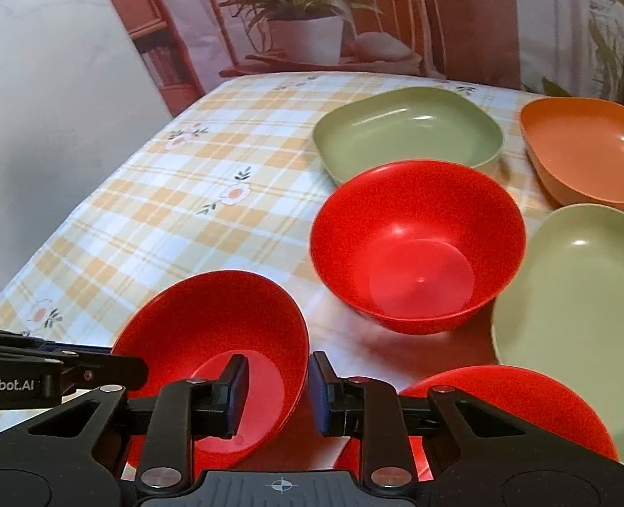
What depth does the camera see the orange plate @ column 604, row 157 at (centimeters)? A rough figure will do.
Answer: 26 cm.
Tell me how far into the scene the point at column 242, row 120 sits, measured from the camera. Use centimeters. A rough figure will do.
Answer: 45 cm.
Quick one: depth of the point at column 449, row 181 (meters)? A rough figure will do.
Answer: 0.23 m.
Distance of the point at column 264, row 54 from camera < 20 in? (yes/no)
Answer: No.
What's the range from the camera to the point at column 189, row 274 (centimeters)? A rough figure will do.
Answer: 30 cm.
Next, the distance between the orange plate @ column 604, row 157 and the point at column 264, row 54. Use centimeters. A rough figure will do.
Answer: 58 cm.
